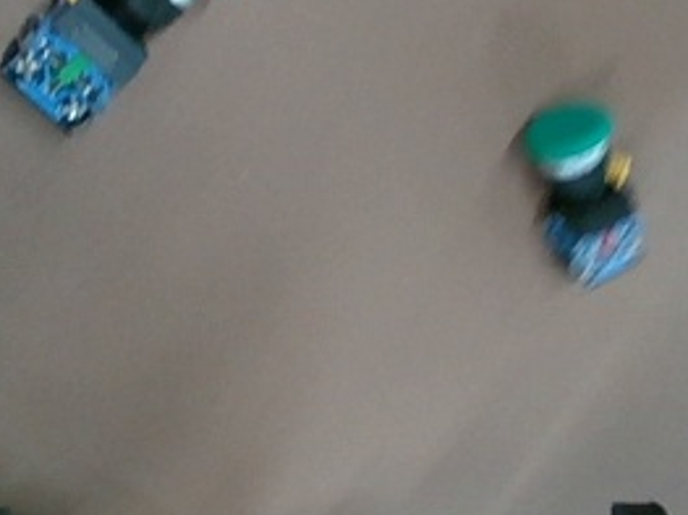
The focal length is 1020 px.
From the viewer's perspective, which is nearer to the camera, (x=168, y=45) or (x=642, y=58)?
(x=168, y=45)

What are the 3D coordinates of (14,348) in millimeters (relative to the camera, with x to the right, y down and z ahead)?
(-129, 35, 408)

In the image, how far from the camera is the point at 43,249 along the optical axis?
1.292 feet

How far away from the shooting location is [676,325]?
20.33 inches

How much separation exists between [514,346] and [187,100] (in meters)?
0.201

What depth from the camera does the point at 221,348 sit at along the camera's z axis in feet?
1.434

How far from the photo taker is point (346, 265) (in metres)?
0.440

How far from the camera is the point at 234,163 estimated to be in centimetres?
40.3

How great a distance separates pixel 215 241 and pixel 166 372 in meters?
0.062

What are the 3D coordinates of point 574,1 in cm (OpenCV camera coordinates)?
(9.8, -10.9, 42.0)

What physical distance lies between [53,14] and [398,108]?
14.6 centimetres

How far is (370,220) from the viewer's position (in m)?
0.434

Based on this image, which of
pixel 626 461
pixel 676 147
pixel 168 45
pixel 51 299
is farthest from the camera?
pixel 626 461

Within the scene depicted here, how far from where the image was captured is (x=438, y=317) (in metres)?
0.466

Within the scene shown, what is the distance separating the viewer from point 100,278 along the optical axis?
40.6 cm

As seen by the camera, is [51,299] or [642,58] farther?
[642,58]

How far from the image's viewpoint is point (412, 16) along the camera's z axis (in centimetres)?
40.1

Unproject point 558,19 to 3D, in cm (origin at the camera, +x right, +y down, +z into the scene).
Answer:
(9.2, -10.2, 42.2)

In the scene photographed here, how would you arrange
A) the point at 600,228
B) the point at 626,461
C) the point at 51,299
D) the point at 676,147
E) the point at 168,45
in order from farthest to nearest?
the point at 626,461
the point at 676,147
the point at 600,228
the point at 51,299
the point at 168,45

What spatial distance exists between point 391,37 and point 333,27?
0.99 inches

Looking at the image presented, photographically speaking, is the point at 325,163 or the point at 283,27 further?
the point at 325,163

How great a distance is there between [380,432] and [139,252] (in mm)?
150

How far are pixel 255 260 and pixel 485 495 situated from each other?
0.188 m
